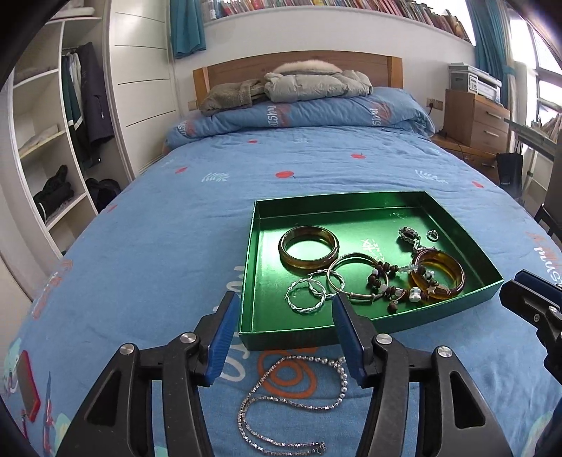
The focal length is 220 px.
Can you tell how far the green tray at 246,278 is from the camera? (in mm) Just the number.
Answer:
210
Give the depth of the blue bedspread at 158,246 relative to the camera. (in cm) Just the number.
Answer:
32.0
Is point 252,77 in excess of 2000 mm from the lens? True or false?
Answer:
False.
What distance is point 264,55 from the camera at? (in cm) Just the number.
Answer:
112.4
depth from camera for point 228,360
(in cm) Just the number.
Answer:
16.9
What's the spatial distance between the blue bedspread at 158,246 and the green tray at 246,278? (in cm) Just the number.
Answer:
20.9
